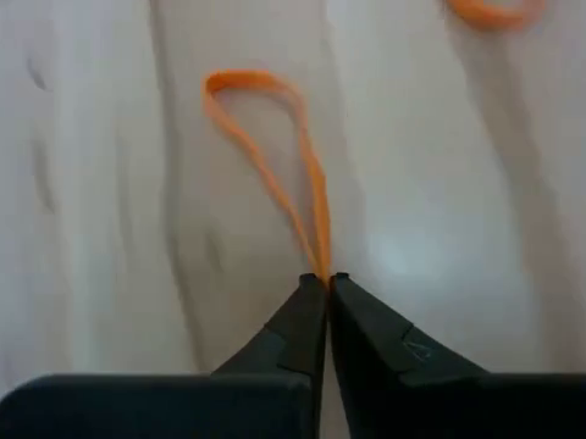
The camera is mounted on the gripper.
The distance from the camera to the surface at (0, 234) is 4.7 in.
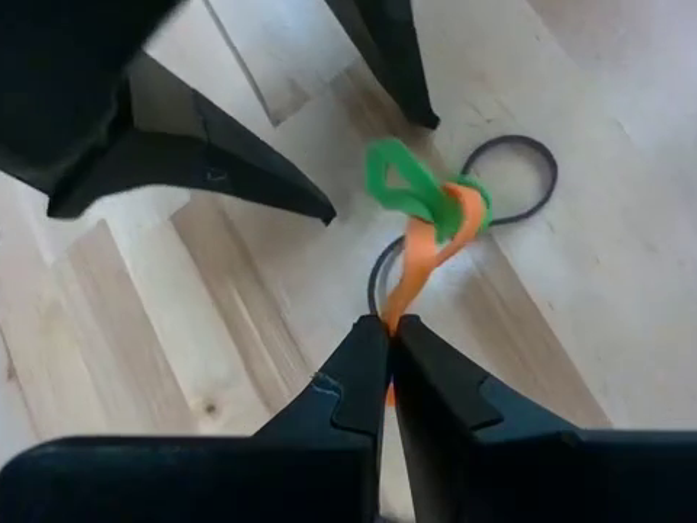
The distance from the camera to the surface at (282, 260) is 6.5 in.
